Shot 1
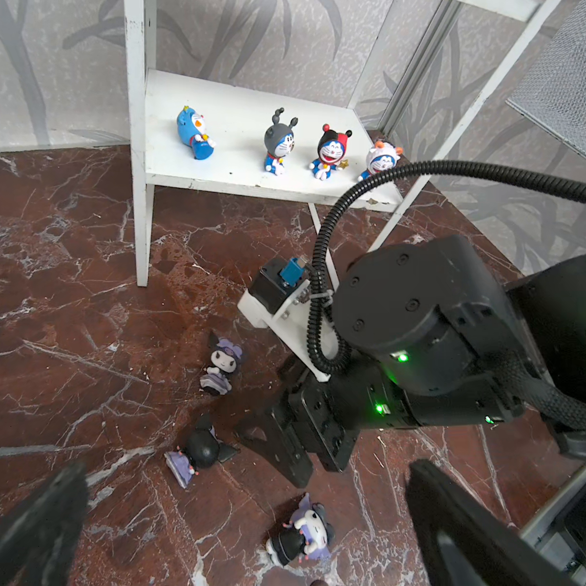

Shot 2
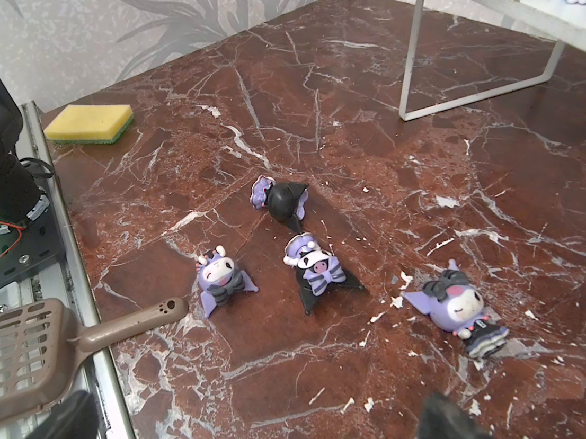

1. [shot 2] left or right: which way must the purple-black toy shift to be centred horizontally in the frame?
Left
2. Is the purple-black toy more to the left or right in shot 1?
Left
